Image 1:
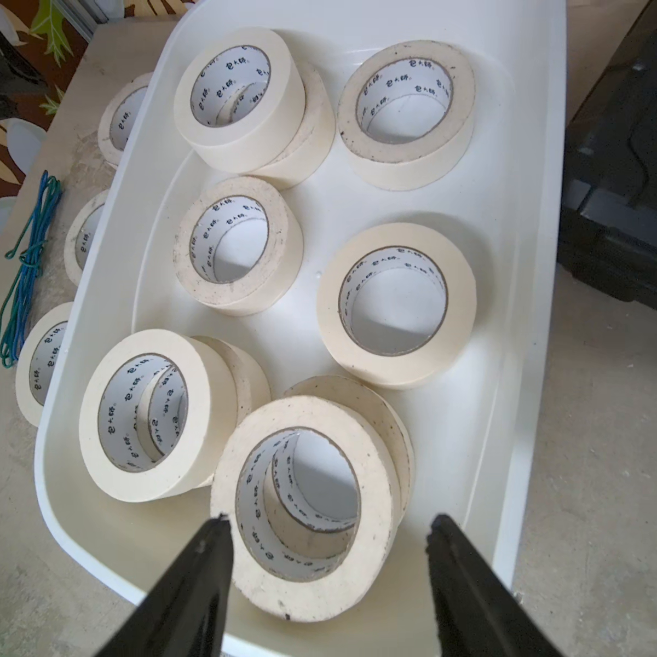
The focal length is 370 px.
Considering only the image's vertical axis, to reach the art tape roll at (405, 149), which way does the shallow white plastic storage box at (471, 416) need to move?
up
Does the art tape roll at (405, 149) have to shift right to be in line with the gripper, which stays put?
No.
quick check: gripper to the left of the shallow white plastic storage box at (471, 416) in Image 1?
Yes.
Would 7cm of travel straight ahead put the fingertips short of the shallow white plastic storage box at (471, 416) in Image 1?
Yes.
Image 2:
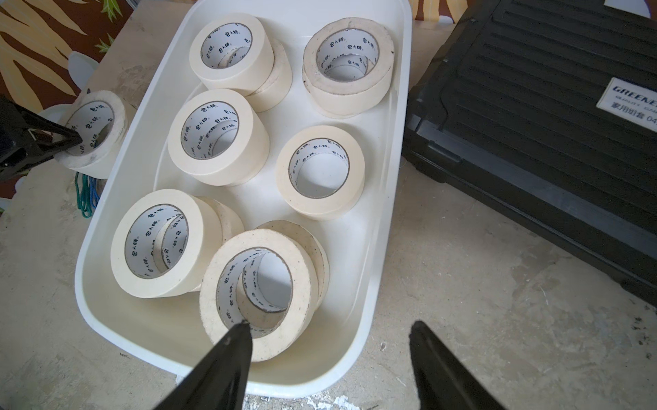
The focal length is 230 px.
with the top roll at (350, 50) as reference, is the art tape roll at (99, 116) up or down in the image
down
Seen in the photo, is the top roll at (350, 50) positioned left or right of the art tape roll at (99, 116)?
right
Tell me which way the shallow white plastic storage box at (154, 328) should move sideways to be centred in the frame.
right
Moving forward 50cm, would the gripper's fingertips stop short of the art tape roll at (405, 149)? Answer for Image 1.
No.
